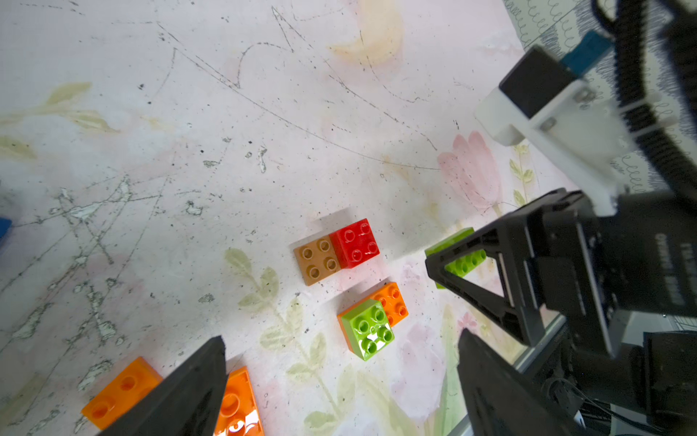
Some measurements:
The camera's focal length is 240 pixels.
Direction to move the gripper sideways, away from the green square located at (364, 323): left.
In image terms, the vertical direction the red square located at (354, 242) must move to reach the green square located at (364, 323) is down.
